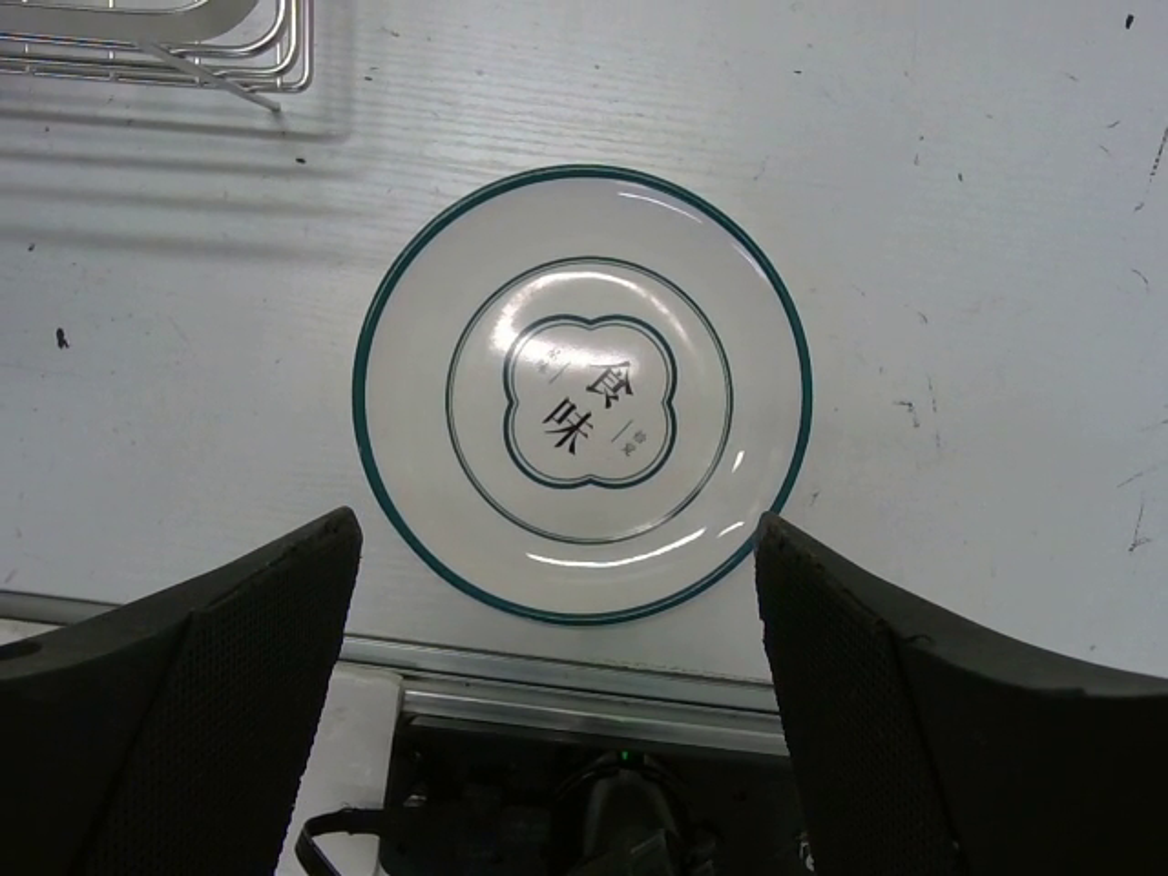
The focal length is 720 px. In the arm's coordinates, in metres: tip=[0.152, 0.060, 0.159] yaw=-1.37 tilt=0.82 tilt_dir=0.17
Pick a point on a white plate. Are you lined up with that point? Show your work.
White plate: pixel (581, 373)
Where the gripper would land if it went straight down: (556, 466)
Gap right in the image ≈ 0.010 m
Gap up in the image ≈ 0.038 m
Image right, in the arm's axes = (cos(yaw), sin(yaw)) = (cos(-1.37), sin(-1.37)) = (0.199, -0.980)
Image up, in the arm's axes = (-sin(yaw), cos(yaw)) = (0.980, 0.199)
Move = gap right · image right + gap up · image up = 0.010 · (0.199, -0.980) + 0.038 · (0.980, 0.199) = (0.039, -0.002) m
New position = tip + move = (0.152, 0.060) + (0.039, -0.002) = (0.191, 0.058) m
Length of the move = √(0.039² + (-0.002)²) = 0.039 m
Lined up (within 0.02 m)? 0.039 ≥ 0.02, so no
